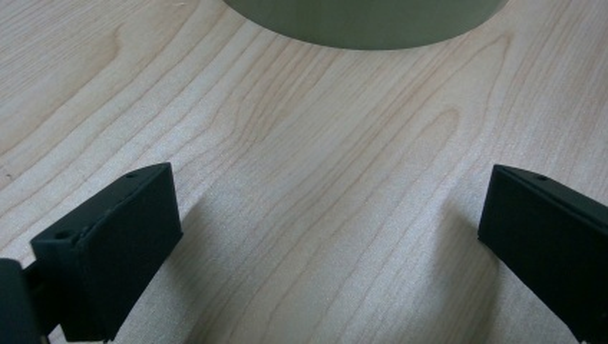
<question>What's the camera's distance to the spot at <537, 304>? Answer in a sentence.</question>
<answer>That's 8.8 centimeters.</answer>
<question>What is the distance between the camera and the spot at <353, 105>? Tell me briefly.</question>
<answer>Maybe 11.5 centimeters.</answer>
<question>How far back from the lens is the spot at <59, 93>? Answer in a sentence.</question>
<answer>It's 11.8 centimeters away.</answer>
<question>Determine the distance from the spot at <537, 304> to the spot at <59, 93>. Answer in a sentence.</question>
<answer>They're about 17.6 centimeters apart.</answer>
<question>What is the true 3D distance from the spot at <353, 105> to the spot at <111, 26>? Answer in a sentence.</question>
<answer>I'd say 10.9 centimeters.</answer>
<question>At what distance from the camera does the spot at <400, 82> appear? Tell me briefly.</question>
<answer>About 12.0 centimeters.</answer>
